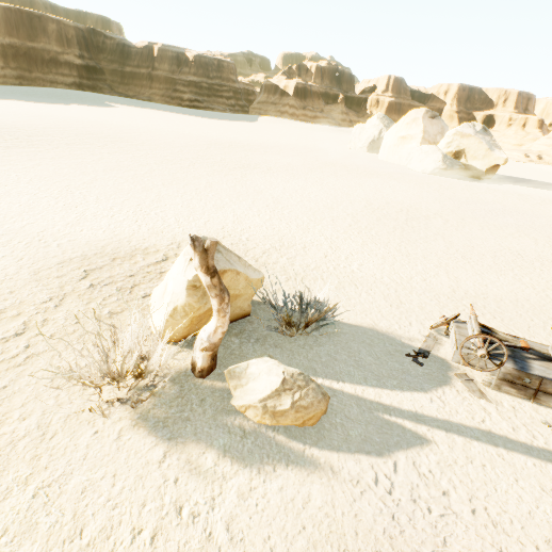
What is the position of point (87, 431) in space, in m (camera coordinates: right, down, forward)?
(-2.42, 1.97, 4.56)

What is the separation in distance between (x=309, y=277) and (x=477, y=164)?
29829 mm

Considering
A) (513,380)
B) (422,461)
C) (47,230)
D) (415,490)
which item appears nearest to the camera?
(415,490)

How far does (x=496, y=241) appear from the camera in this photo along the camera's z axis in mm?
14152

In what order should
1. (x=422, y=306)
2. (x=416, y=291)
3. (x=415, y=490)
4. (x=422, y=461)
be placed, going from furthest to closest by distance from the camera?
(x=416, y=291), (x=422, y=306), (x=422, y=461), (x=415, y=490)

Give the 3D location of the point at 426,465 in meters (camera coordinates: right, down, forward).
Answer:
(2.01, 2.49, 4.70)

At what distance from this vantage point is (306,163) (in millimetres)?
27212

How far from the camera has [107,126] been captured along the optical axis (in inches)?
1323

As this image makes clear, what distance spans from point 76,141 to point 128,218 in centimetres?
1715

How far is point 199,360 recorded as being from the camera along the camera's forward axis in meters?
5.52

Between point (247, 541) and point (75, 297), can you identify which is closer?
point (247, 541)

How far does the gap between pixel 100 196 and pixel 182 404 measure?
11.0m

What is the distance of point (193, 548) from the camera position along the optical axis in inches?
142

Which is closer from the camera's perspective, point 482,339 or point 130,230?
point 482,339

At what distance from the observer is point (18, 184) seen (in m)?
13.3

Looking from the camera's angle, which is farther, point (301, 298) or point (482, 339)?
point (301, 298)

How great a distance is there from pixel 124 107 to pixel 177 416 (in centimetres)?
7192

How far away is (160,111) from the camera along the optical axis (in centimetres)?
6269

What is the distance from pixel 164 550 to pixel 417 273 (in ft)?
29.5

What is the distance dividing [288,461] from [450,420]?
106 inches

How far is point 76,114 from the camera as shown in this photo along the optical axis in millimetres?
40367

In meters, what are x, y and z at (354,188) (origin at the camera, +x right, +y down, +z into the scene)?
(4.83, -5.46, 20.60)

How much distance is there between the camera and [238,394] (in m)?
5.01
